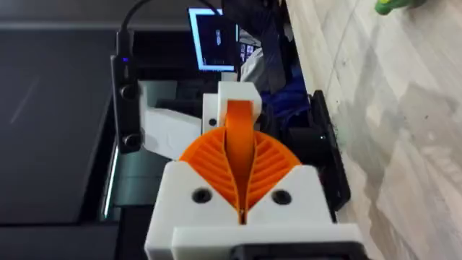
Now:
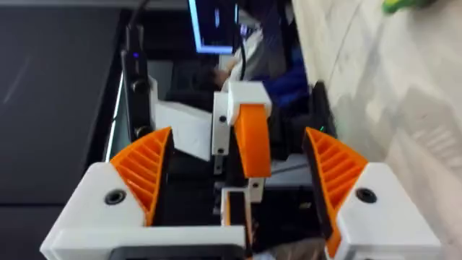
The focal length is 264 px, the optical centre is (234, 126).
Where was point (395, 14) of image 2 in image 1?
[389, 15]
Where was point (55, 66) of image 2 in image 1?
[60, 88]
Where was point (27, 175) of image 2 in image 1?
[29, 197]
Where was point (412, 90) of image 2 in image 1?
[412, 89]
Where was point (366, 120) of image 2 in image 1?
[366, 125]
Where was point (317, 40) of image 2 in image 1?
[314, 50]
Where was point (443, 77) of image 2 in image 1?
[443, 72]
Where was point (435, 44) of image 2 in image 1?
[432, 39]
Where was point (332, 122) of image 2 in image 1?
[332, 131]
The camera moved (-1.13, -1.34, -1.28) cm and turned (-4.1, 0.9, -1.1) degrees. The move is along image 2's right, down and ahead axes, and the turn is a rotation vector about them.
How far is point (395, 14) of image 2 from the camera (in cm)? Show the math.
Match in image 1: (389, 15)
Lens distortion: small
Corrected for the turn = (389, 15) rotated by (4.1, -0.9, 1.1) degrees = (391, -4)
Disparity in y = -4 - 14 = -18 px
Pixels from centre = -4 - 126 = -130 px
Depth = (focal length * move down - pixels from centre * move ahead) / disparity = (264 * (-1.34) - (-130) * (-1.28)) / (-18) = (-353.76 - 166.4) / (-18) = -520.16 / (-18) = 28.9 cm
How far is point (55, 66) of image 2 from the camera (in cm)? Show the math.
Match in image 1: (60, 88)
Lens distortion: small
Corrected for the turn = (60, 88) rotated by (4.1, -0.9, 1.1) degrees = (53, 64)
Disparity in x = 53 - 55 = -2 px, too small to triangulate
Estimated depth: about 244.8 cm
